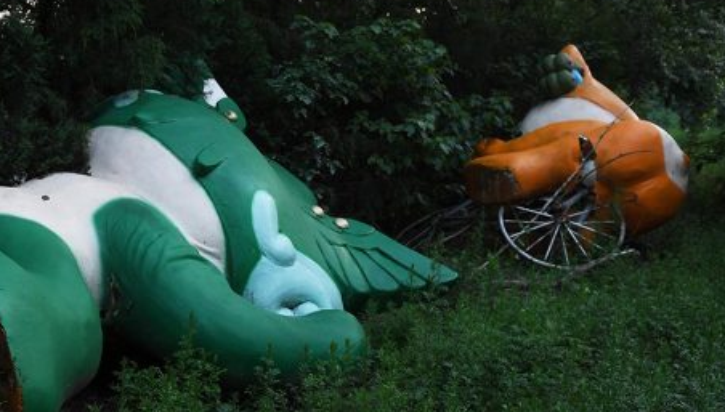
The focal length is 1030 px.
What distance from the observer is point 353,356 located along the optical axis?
186 inches

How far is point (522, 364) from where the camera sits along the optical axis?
497 centimetres

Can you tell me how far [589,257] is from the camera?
7565 millimetres

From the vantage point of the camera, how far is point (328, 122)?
24.8 ft

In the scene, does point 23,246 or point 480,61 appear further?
point 480,61

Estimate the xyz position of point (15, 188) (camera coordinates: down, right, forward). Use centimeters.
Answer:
(-8, -158, 461)

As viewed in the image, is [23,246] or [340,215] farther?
[340,215]

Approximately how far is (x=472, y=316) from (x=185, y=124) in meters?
1.85

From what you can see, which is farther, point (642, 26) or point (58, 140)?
point (642, 26)

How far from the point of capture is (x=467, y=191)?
7.86 metres

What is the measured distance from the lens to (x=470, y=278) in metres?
6.59

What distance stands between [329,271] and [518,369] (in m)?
1.25

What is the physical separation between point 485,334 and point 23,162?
7.89 ft

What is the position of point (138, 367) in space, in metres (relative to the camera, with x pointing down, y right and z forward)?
(0.80, -1.10, 4.99)

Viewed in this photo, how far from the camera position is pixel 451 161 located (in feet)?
26.7

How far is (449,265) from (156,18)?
97.4 inches

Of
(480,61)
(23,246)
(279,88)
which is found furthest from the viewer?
(480,61)

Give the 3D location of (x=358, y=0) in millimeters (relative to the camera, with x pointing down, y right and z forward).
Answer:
(-1738, -37, 8811)

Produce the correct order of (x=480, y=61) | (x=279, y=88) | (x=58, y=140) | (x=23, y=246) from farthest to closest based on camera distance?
(x=480, y=61) > (x=279, y=88) > (x=58, y=140) > (x=23, y=246)

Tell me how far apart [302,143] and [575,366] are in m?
3.21

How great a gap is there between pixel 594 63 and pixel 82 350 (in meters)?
7.01

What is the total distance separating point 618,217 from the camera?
7728 millimetres

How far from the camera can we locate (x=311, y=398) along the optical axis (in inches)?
166
